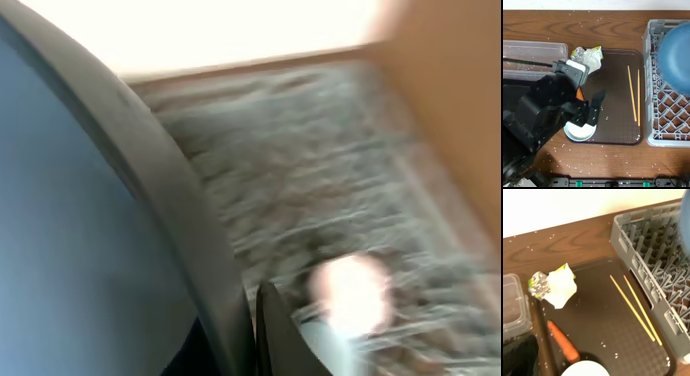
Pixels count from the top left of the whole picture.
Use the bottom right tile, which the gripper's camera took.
1. I need the approach-axis distance from the fingertips to the small orange carrot seen at (562,344).
Around 9.1 inches.
2. I want to know the distance between the gripper fingertips and the crumpled white napkin seen at (562,288).
Around 16.5 inches.
3. From the camera, how far is the dark brown serving tray seen at (606,324)?
Around 18.6 inches.
